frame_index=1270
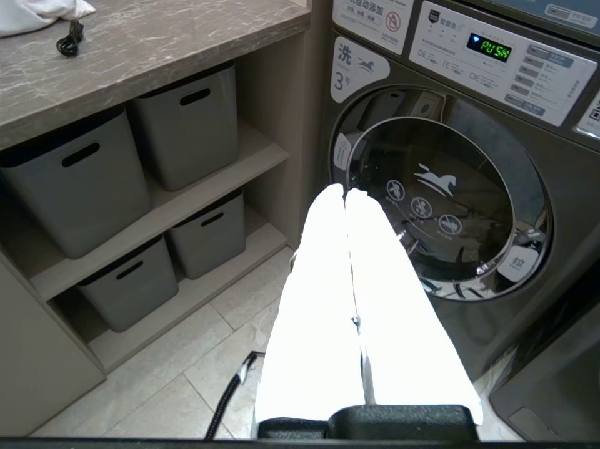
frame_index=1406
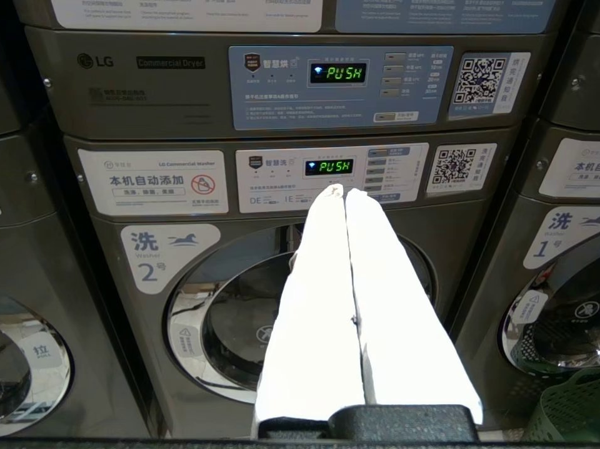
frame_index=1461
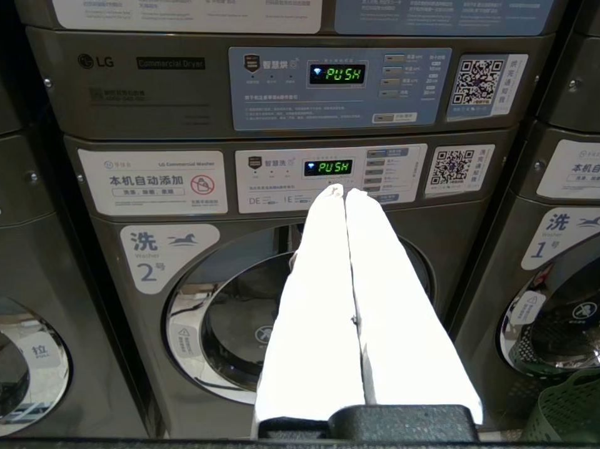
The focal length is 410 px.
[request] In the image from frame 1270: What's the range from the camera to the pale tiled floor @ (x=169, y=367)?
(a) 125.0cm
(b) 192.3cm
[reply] a
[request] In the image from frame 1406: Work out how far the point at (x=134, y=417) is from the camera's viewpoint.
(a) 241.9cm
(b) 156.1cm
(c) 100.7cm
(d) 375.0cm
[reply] c
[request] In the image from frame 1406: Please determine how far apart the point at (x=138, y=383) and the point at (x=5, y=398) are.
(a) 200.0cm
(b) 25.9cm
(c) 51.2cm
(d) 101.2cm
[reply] b
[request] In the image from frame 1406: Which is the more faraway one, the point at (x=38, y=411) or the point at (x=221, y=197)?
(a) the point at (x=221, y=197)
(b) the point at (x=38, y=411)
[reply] b
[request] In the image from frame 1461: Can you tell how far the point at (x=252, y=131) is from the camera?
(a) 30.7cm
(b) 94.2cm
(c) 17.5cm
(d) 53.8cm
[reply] d
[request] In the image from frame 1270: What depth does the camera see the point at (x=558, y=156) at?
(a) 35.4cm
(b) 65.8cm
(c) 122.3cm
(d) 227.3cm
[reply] b
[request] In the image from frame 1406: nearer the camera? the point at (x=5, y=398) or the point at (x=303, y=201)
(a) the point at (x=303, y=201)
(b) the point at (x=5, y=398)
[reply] a
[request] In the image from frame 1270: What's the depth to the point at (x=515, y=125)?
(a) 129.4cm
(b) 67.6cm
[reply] b
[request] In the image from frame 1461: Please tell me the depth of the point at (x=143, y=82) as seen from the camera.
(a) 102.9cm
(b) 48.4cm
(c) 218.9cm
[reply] b
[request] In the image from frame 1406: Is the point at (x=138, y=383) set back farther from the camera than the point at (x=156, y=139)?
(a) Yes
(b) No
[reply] a
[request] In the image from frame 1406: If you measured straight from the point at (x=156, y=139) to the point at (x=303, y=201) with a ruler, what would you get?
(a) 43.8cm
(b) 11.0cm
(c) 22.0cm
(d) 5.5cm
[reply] c
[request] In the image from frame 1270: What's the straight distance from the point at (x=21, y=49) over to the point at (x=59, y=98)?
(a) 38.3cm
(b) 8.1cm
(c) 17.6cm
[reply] c
